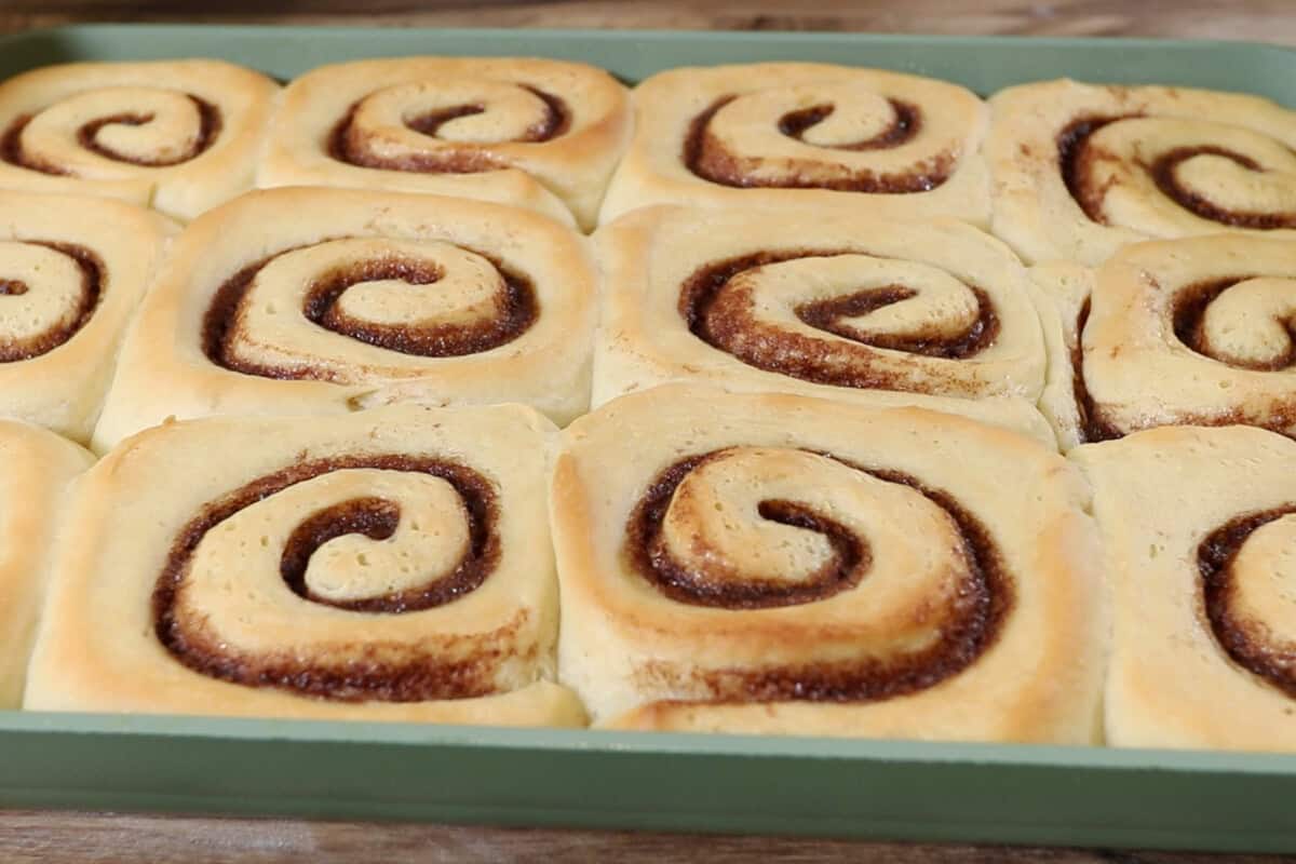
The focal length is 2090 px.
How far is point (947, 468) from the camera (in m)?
0.38
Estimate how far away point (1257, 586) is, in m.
0.35
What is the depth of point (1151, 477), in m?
0.38
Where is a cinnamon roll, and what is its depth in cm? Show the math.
Pixel: (312, 572)
Endpoints: (52, 592), (550, 557)
Span in pixels = √((550 - 52)² + (592 - 557)²) = 499 px
True span ≈ 8.5 cm
Depth = focal length · true span / span in pixels = 2090 · 8.5 / 499 = 35.6 cm
